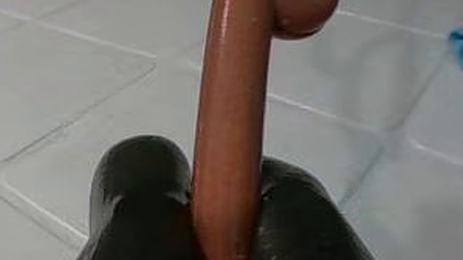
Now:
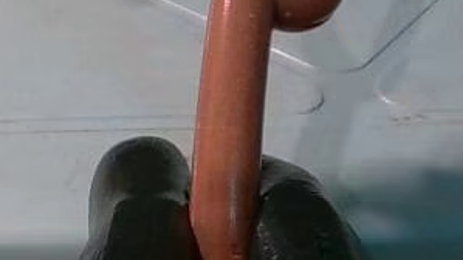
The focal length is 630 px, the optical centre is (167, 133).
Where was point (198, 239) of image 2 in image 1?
on the gripper
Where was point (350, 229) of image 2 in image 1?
on the gripper
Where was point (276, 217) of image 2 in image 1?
on the gripper
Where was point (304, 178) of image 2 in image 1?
on the gripper
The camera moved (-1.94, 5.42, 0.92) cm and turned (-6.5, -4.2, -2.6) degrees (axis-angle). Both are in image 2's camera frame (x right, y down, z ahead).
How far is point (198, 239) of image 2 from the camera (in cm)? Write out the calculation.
In image 1: it moves with the camera, so can't triangulate
Depth ~ 7.4 cm
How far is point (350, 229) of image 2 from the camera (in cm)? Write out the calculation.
In image 1: it moves with the camera, so can't triangulate
Depth ~ 7.1 cm
